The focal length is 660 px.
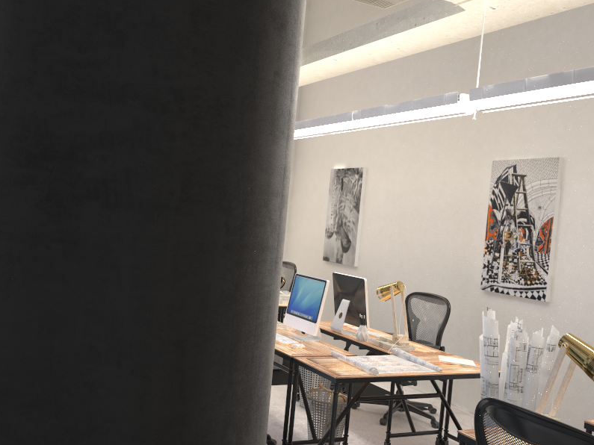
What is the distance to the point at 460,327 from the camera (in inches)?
251

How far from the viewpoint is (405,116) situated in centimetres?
477

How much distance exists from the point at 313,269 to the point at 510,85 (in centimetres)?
529

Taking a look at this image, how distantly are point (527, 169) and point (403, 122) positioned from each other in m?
1.56

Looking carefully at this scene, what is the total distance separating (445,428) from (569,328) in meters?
1.31

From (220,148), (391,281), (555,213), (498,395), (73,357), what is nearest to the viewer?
(73,357)

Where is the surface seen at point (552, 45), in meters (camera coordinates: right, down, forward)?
(2.15, -1.49, 5.70)

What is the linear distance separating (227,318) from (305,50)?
5.73 meters

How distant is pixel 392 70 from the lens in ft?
25.1

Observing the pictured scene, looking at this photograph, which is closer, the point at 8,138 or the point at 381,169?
the point at 8,138

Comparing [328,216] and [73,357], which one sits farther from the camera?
[328,216]

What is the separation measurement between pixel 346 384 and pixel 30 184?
6.28 metres

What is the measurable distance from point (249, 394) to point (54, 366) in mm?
275

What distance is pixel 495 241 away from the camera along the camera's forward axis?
6.01m

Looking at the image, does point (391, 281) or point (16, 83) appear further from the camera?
point (391, 281)

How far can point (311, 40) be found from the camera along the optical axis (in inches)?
369

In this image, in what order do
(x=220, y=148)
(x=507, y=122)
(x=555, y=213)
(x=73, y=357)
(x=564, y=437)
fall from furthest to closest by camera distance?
(x=507, y=122), (x=555, y=213), (x=564, y=437), (x=220, y=148), (x=73, y=357)

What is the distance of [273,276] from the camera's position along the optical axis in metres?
0.96

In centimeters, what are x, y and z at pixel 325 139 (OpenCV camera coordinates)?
(37, -111, 883)

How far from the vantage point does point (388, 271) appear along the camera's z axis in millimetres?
7406

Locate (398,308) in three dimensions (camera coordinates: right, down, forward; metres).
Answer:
(1.10, 0.93, 7.21)

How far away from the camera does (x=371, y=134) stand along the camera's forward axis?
7905 millimetres

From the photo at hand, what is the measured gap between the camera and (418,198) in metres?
7.06
